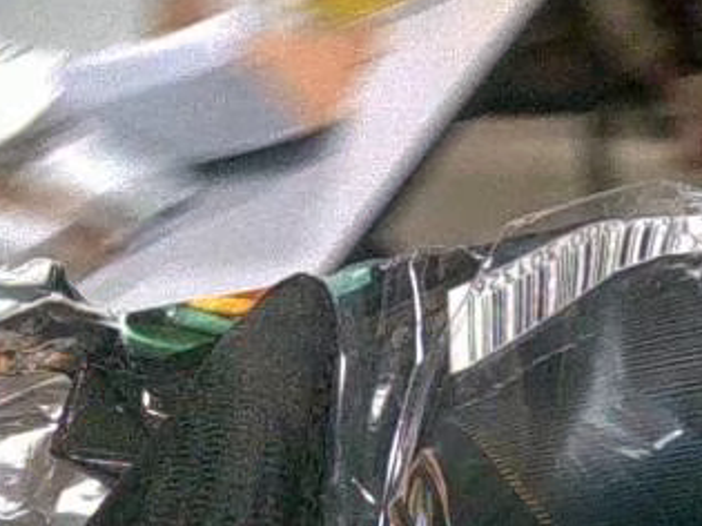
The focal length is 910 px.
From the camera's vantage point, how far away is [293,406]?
7.5cm

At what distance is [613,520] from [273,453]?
1.07 inches

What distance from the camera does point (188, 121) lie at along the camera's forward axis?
0.422m

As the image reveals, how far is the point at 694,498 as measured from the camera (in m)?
0.069

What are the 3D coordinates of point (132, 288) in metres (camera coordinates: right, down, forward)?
(-0.092, 0.011, 0.398)

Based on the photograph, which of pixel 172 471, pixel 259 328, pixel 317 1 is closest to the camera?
pixel 172 471

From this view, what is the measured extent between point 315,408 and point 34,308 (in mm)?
48

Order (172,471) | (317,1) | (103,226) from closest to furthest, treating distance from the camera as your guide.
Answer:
(172,471) < (103,226) < (317,1)

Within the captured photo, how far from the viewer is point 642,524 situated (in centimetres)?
7.0

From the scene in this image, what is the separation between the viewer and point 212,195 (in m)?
0.447

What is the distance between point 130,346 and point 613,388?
0.061 metres

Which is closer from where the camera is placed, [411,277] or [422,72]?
[411,277]

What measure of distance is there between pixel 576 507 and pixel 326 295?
0.125 ft

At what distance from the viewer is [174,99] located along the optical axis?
0.412 m

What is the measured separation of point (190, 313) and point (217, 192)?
33.7cm

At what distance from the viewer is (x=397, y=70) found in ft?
1.761

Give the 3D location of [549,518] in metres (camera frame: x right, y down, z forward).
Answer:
(0.016, 0.021, 0.072)

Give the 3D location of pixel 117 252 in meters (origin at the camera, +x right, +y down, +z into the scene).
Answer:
(-0.106, -0.005, 0.426)

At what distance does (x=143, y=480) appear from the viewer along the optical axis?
2.72 inches

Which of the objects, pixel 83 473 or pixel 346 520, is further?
pixel 83 473

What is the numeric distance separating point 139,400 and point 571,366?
5.4cm

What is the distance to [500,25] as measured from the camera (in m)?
0.561

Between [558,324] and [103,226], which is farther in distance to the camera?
[103,226]
